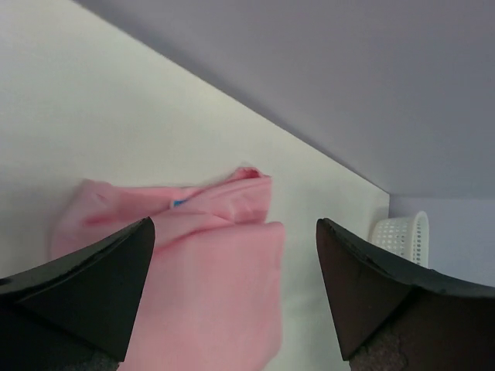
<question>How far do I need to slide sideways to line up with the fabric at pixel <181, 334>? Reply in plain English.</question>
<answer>Laterally, the fabric at pixel <181, 334> lies away from the gripper tips by 5.3 centimetres to the left.</answer>
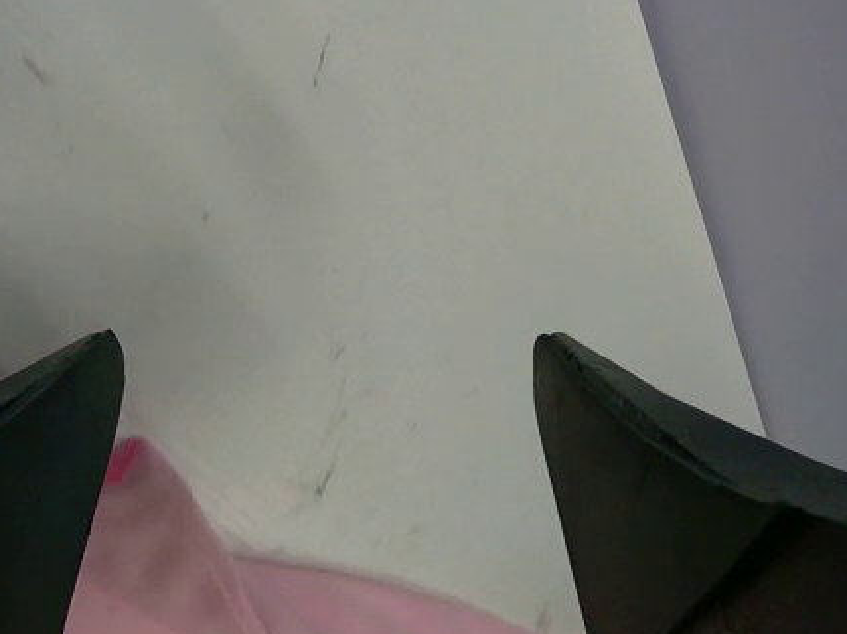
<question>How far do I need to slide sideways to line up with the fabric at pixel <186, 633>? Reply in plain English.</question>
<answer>Laterally, the fabric at pixel <186, 633> lies away from the gripper tips by 4.2 centimetres to the left.</answer>
